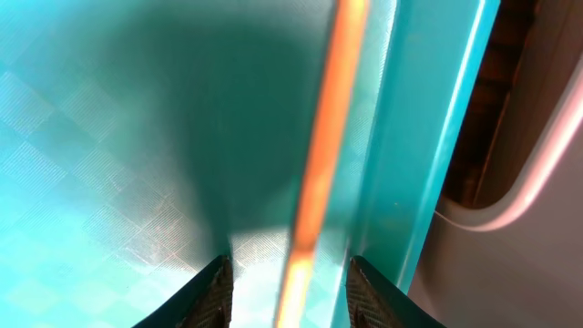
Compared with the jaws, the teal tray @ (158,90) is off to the left.
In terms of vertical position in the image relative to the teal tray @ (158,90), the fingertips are further down.
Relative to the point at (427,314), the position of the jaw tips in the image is higher.
